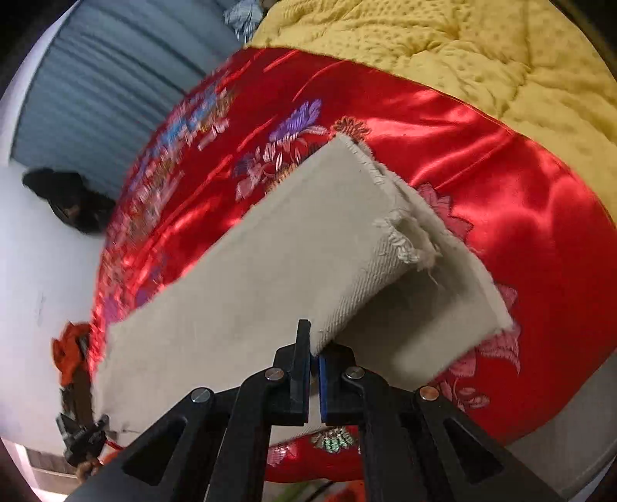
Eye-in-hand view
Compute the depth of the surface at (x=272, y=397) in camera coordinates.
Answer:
around 70mm
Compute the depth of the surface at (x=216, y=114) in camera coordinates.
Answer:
around 459mm
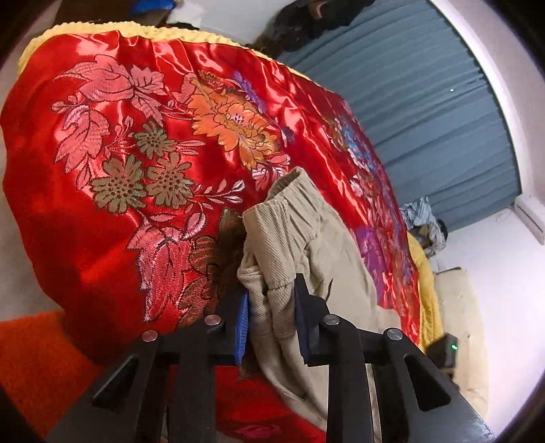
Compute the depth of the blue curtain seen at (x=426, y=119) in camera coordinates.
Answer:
around 1603mm
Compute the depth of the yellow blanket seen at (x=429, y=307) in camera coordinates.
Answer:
around 974mm
